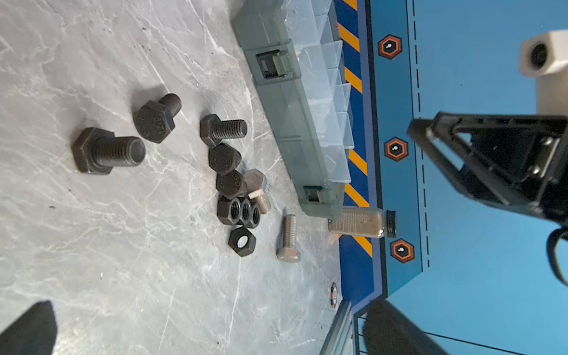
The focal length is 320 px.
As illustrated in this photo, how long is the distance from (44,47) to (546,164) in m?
0.330

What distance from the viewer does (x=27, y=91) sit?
0.391ft

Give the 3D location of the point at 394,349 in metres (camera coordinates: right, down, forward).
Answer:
(0.028, 0.043, 0.103)

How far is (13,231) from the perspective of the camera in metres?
0.118

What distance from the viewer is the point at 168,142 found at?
0.209 meters

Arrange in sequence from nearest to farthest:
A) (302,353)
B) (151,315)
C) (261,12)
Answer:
(151,315) → (261,12) → (302,353)

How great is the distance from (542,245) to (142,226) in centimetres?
73.0

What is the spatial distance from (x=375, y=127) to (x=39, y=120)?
0.687 metres

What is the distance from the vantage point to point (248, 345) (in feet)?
1.083

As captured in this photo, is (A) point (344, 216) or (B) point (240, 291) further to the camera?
(A) point (344, 216)

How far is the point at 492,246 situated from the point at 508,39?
13.83 inches

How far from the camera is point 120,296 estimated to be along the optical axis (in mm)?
176

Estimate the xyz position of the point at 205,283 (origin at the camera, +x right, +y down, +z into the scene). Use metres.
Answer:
(-0.063, 0.077, 0.257)

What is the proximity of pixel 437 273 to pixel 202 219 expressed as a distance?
0.636 metres

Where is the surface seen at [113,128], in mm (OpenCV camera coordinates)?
(-95, -25, 164)

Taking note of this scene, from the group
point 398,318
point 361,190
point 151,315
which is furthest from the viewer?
point 361,190

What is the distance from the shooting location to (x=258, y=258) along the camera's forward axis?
0.349 m

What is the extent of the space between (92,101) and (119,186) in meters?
0.048

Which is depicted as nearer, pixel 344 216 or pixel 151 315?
pixel 151 315

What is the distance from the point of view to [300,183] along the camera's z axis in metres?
0.440

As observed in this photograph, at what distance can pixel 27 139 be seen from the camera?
12.1 cm

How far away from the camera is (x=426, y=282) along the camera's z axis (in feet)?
2.516

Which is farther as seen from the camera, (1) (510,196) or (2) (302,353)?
(2) (302,353)
